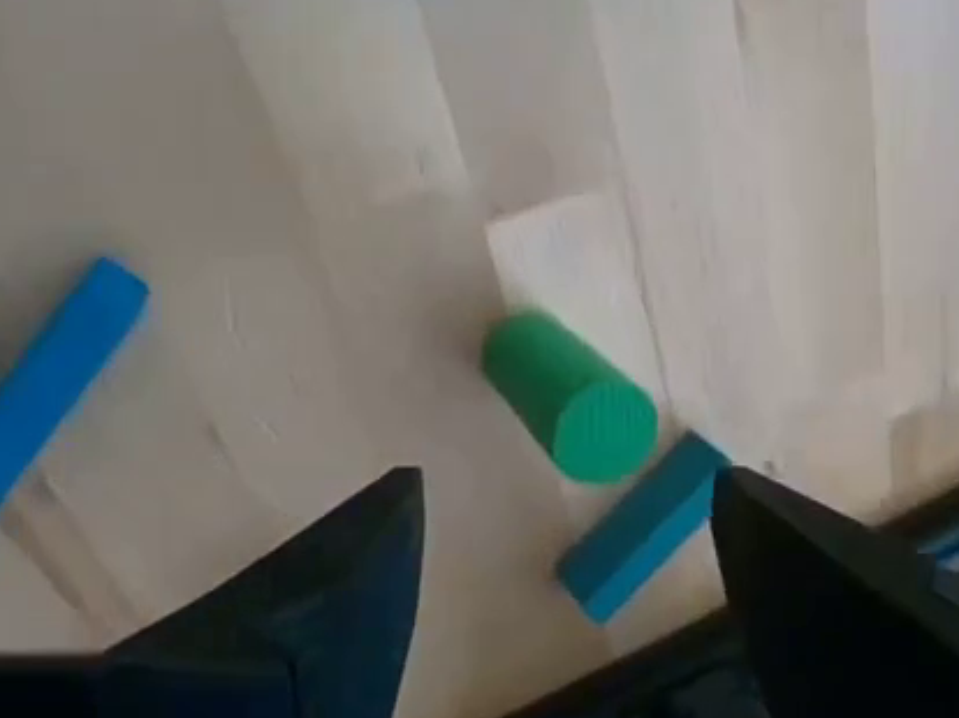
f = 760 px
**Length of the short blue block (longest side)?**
Approx. 0.073 metres

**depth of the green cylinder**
Approx. 0.187 metres

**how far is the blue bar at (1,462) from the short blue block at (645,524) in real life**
Approx. 0.190 metres

